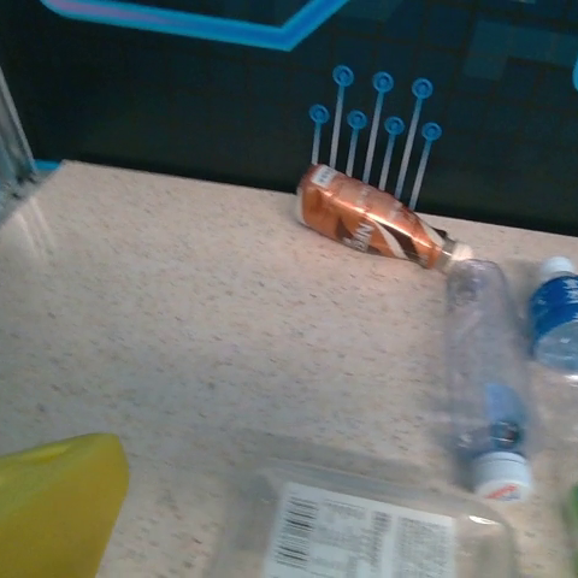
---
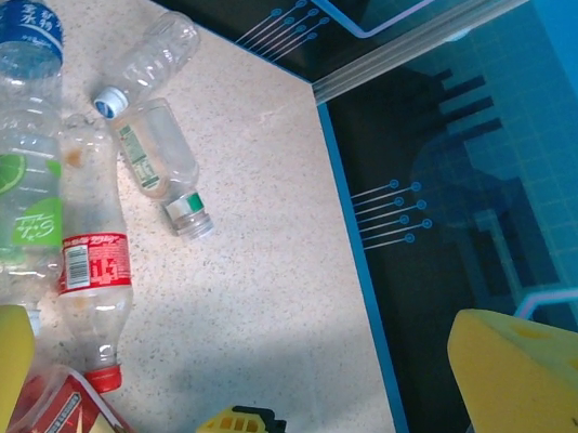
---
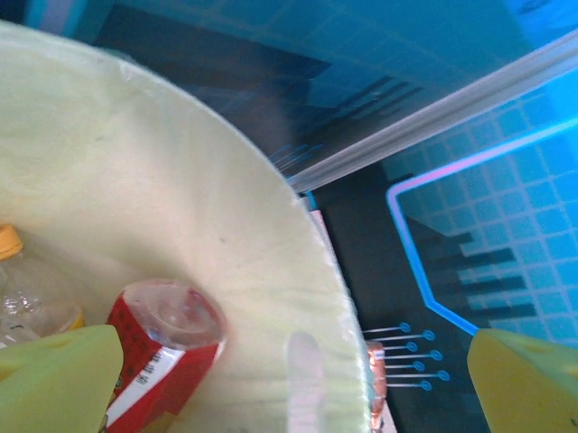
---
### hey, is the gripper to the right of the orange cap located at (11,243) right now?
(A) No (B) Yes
B

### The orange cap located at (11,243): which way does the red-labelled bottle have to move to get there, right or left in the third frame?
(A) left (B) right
A

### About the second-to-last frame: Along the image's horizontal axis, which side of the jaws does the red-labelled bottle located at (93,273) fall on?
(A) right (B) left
B

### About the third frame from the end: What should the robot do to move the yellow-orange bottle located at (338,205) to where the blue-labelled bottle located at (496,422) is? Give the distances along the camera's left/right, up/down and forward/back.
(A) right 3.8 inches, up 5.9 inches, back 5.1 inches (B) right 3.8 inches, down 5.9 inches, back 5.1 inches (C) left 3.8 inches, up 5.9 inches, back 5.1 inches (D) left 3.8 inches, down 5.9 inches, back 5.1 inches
B

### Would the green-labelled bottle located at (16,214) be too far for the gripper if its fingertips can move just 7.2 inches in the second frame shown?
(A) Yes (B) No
A

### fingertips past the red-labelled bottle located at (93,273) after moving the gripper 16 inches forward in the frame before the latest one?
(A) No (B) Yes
B

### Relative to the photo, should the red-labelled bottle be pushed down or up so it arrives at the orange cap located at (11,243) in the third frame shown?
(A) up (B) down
A

